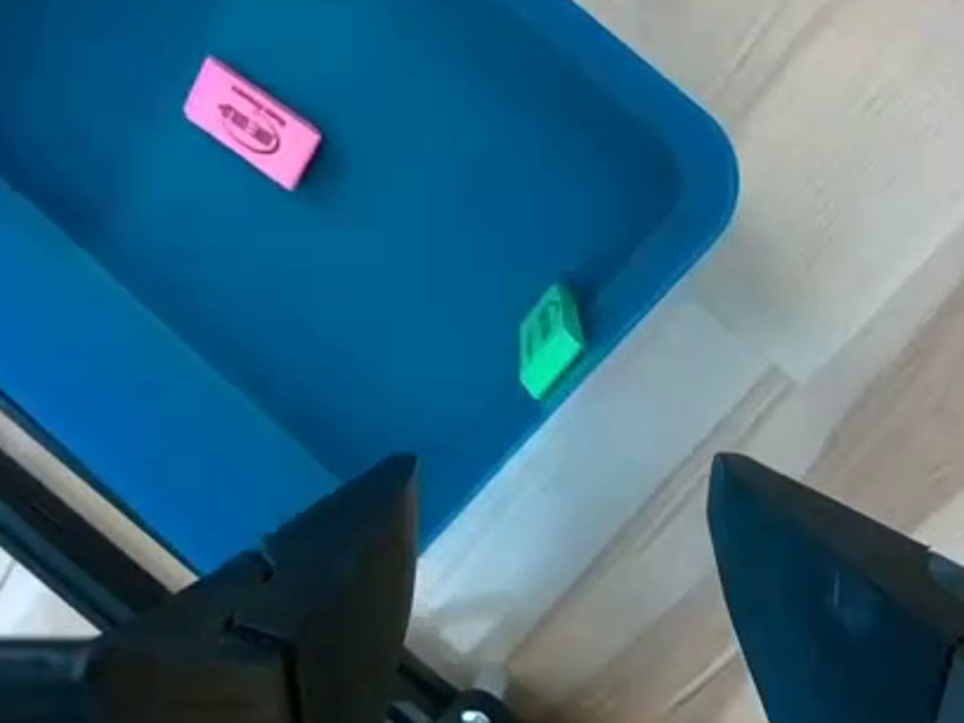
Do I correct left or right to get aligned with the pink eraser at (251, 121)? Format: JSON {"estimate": "left"}
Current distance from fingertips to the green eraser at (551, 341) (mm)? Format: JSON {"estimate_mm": 101}
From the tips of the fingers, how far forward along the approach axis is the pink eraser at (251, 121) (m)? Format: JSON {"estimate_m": 0.163}
